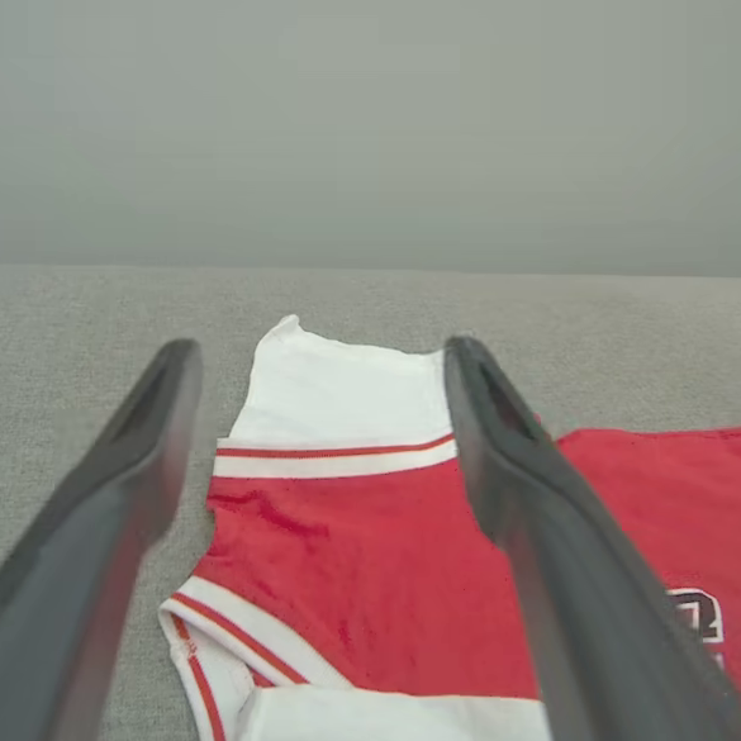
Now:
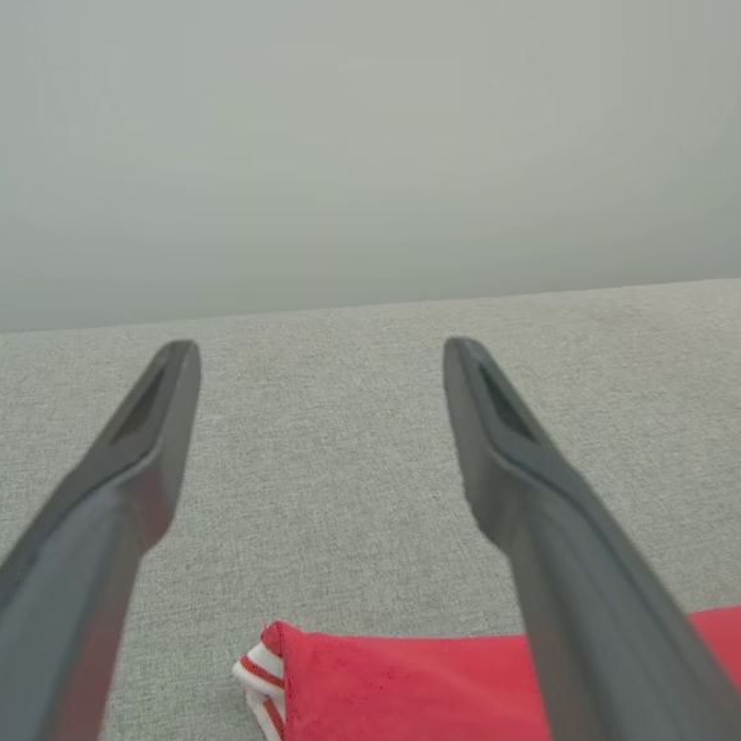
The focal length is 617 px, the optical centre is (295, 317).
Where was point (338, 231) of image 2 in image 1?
[334, 195]
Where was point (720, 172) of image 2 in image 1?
[732, 171]
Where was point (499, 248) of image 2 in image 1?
[498, 229]
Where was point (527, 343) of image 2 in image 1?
[516, 319]
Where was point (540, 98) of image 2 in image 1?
[555, 73]
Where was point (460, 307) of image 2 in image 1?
[449, 278]
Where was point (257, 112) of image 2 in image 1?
[260, 59]
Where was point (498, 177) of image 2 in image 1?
[504, 154]
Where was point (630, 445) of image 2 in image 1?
[612, 428]
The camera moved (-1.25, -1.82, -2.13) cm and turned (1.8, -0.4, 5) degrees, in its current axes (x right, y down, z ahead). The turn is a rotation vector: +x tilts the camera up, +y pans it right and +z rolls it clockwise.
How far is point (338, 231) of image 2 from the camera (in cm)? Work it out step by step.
Match in image 1: (334, 195)
Lens distortion: small
Corrected for the turn = (334, 195) rotated by (-1.8, 0.4, -5) degrees = (328, 212)
Shift in y = 212 - 231 = -19 px
Pixels from centre = 212 - 317 = -105 px
Depth = (focal length · move down - pixels from centre · move ahead) / shift = (617 · (-1.82) - (-105) · (-2.13)) / (-19) = (-1122.94 - 223.65) / (-19) = -1346.59 / (-19) = 70.9 cm
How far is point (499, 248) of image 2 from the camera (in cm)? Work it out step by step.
Match in image 1: (498, 229)
Lens distortion: small
Corrected for the turn = (498, 229) rotated by (-1.8, 0.4, -5) degrees = (494, 231)
Shift in y = 231 - 248 = -17 px
Pixels from centre = 231 - 317 = -86 px
Depth = (focal length · move down - pixels from centre · move ahead) / shift = (617 · (-1.82) - (-86) · (-2.13)) / (-17) = (-1122.94 - 183.18) / (-17) = -1306.12 / (-17) = 76.8 cm
